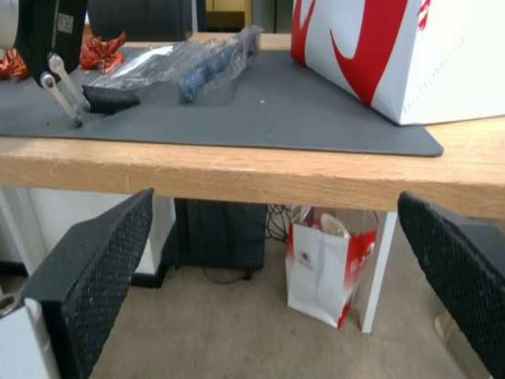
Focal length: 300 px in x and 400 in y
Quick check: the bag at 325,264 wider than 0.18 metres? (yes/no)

yes

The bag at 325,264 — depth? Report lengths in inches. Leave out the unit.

40.6

